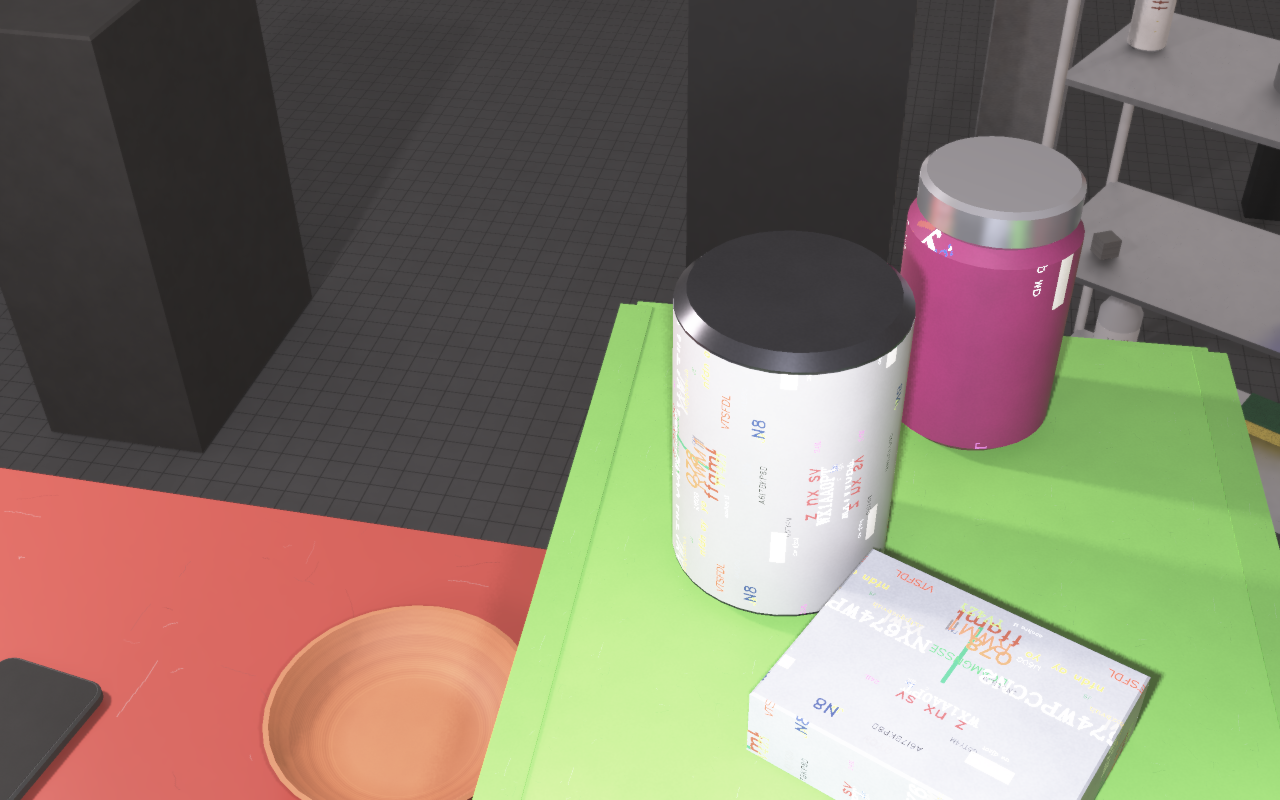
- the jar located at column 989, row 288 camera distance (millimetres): 487
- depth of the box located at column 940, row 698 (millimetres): 413
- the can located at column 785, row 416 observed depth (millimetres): 417
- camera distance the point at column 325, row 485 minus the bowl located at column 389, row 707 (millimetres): 1386
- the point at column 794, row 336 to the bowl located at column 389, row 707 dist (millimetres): 484
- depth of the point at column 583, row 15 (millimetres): 3562
